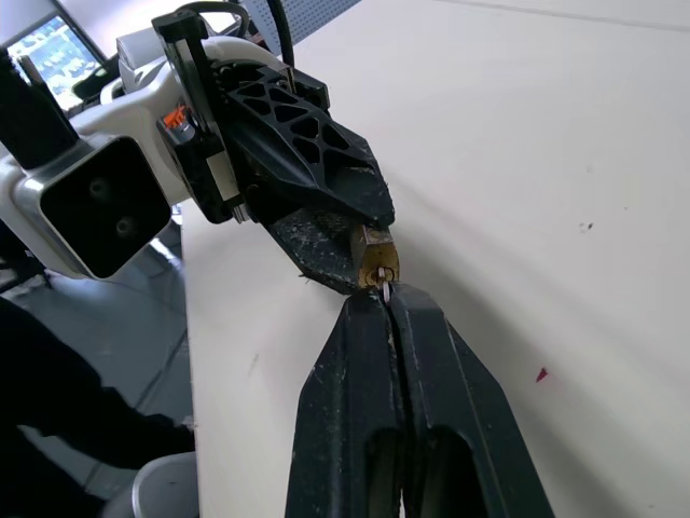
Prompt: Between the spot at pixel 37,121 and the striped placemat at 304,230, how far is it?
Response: I don't see any striped placemat in this image.

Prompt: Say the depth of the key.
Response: 0.090m

